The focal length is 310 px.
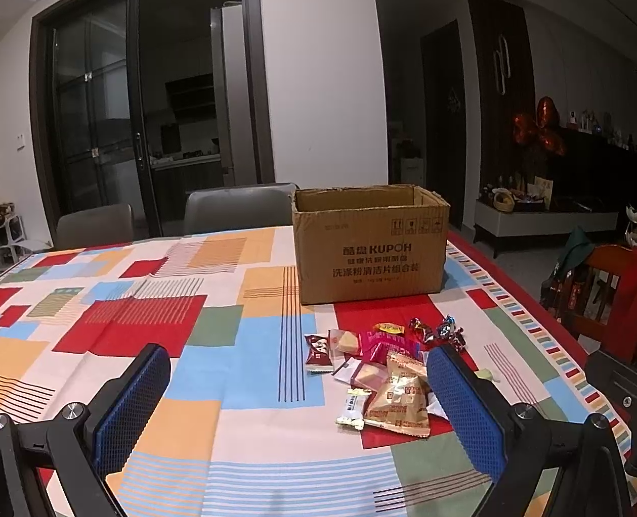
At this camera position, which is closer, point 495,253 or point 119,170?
point 119,170

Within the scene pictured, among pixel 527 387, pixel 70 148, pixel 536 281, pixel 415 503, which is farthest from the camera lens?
pixel 536 281

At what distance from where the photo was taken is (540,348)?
1.099ft

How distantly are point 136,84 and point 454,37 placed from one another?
2.752 m

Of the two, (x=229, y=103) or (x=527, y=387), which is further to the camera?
(x=229, y=103)

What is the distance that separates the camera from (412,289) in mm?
486

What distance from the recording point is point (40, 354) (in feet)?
1.120

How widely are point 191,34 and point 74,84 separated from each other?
212.9 centimetres

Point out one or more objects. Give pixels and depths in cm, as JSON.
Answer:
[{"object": "open cardboard box", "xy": [371, 245], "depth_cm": 44.7}, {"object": "colourful checked tablecloth", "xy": [201, 318], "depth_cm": 45.9}]

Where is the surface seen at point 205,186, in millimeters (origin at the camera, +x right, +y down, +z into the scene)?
(-1336, -855, 3450)

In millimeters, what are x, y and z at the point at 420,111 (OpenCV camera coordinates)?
(1288, -1811, 3422)

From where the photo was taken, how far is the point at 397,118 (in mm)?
3699

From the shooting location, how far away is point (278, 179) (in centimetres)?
156.3

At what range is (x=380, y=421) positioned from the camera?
0.269m

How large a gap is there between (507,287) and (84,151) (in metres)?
2.163

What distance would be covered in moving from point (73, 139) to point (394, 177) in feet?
10.986

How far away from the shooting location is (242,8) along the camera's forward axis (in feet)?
3.918

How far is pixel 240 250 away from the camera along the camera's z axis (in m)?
0.719
